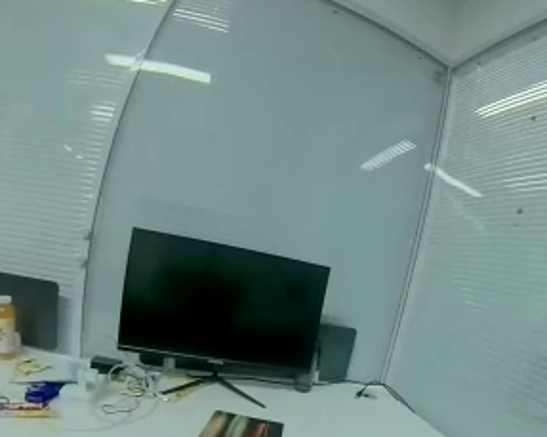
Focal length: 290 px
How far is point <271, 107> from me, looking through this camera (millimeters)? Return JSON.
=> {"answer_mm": 1151}
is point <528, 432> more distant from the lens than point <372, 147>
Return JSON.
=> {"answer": false}
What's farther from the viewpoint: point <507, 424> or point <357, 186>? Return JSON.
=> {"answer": "point <357, 186>"}
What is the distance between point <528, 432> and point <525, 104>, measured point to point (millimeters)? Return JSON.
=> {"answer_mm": 1125}
